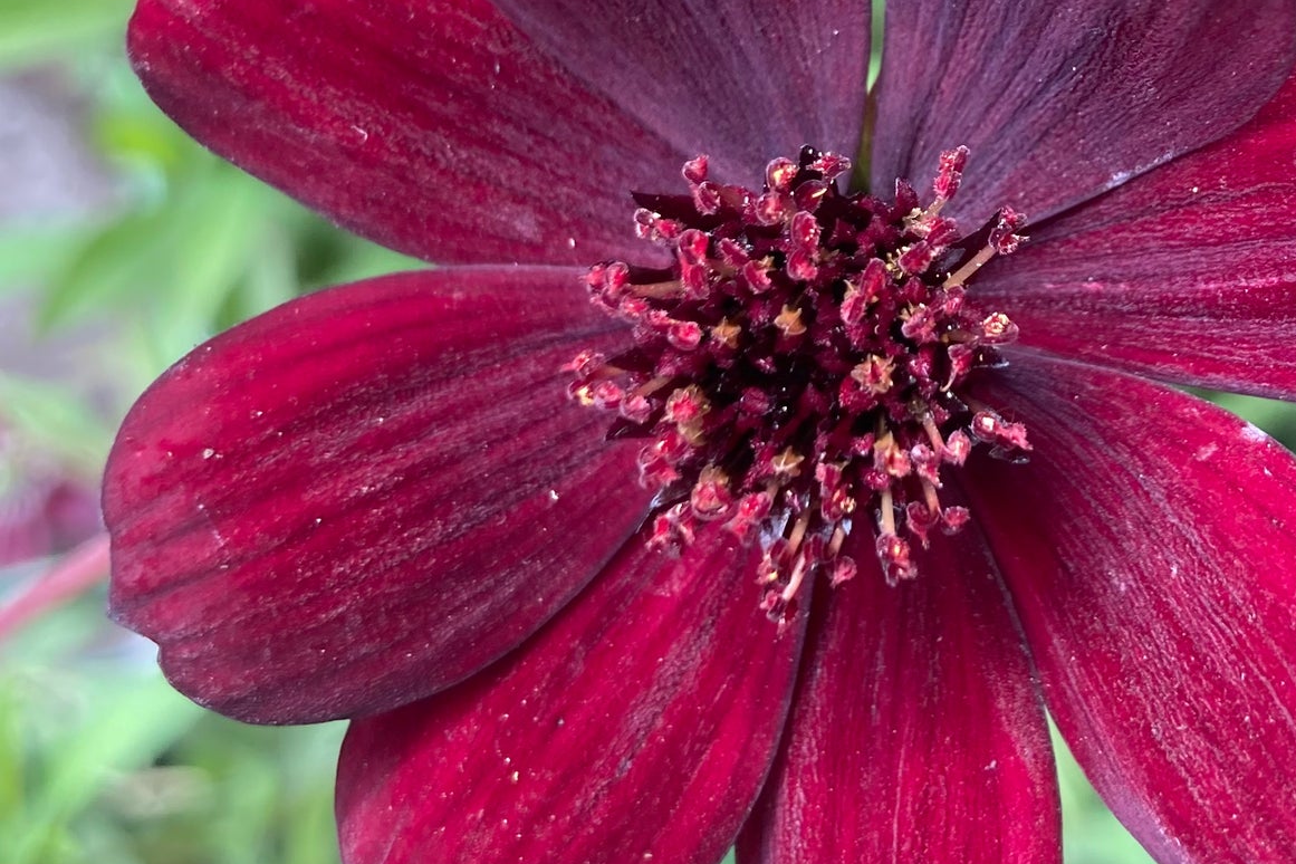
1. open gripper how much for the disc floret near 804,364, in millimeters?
14 mm
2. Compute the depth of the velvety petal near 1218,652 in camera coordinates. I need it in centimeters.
7 cm
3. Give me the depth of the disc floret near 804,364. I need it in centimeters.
8 cm
